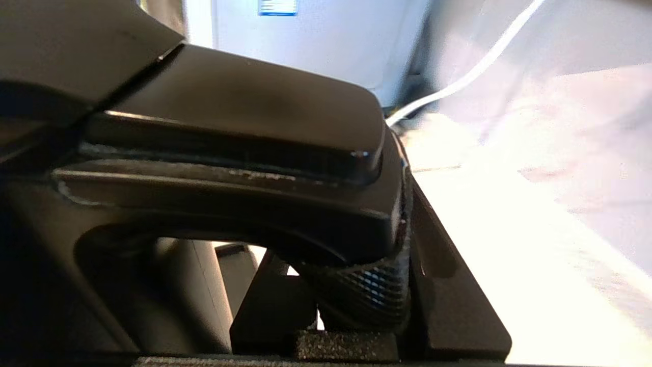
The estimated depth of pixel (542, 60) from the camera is 40.8 cm.
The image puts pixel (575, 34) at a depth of 37.4 cm.
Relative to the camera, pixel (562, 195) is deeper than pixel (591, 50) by 5.6 cm.
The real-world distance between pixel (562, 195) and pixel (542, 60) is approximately 17.3 cm.
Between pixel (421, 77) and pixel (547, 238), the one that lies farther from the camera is pixel (421, 77).
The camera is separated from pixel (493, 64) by 46.0 cm.
